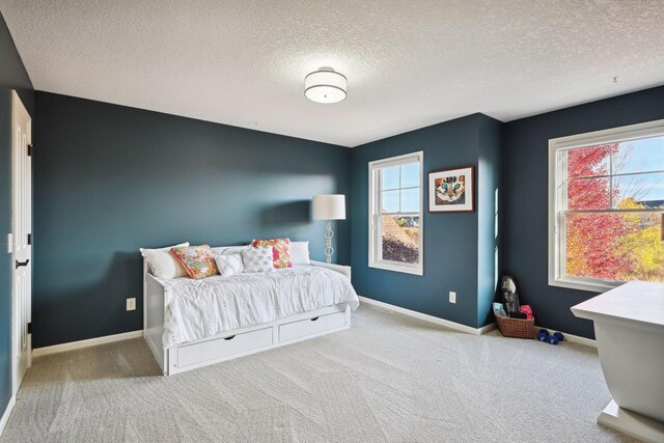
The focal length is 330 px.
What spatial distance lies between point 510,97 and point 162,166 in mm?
3603

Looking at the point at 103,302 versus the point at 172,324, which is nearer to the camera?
the point at 172,324

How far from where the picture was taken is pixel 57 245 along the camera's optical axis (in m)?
3.05

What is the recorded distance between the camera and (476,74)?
2600 millimetres

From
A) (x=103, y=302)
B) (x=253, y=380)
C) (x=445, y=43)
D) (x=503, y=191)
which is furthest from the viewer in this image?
(x=503, y=191)

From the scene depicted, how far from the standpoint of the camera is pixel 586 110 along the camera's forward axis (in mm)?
3248

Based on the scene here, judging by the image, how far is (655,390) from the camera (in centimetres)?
188

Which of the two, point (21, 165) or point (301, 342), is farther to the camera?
point (301, 342)

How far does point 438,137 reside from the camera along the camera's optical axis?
3.96 metres

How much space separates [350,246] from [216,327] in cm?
282

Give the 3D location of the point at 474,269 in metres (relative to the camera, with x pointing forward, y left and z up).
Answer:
(3.57, -1.55, -0.52)

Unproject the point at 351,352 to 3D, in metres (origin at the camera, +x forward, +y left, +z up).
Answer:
(3.06, -0.18, -1.22)

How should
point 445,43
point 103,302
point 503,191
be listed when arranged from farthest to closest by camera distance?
point 503,191
point 103,302
point 445,43

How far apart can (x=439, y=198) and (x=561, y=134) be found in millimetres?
1368

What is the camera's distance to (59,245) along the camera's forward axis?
3.06 m

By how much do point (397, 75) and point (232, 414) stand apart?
2704 mm

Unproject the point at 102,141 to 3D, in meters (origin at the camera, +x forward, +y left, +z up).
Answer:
(3.27, 2.28, 0.79)

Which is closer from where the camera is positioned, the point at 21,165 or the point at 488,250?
the point at 21,165

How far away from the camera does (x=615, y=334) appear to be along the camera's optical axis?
1.92 m

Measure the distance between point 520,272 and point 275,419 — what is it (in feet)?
10.2

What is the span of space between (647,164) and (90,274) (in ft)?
17.4

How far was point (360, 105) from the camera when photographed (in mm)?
3320

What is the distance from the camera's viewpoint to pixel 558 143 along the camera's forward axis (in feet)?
11.2
